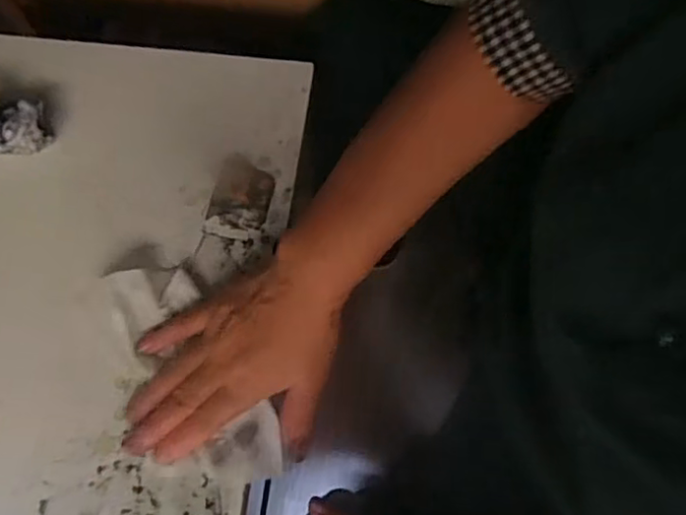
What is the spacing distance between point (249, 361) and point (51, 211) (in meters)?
0.211

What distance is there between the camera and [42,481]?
0.421m

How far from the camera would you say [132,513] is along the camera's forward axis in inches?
16.18

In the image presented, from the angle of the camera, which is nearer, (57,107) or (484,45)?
(484,45)

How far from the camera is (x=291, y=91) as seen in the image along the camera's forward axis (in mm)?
507

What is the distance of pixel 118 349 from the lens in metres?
0.440

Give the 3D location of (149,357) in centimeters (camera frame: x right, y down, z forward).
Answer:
(-13.7, 7.0, 43.5)

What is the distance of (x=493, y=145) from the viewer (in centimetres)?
35.6

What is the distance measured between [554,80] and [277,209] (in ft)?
0.776

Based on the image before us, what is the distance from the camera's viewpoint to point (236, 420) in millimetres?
422

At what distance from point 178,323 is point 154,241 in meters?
0.074

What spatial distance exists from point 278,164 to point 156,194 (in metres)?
0.099

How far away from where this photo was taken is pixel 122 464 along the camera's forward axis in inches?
16.56

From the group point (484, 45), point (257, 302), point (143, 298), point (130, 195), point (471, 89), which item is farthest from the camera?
point (130, 195)

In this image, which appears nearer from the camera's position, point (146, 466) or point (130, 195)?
point (146, 466)

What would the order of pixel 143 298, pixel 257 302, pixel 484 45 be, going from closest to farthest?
pixel 484 45 → pixel 257 302 → pixel 143 298

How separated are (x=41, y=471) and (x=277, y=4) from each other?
485 millimetres

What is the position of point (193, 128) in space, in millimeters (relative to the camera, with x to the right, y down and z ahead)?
(-124, -108, 497)

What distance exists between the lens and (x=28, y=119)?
471 mm

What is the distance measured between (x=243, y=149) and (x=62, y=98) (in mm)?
162

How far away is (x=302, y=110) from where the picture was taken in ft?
1.642

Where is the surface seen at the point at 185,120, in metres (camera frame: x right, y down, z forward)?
(-0.131, -0.115, 0.500)

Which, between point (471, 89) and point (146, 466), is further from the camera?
point (146, 466)
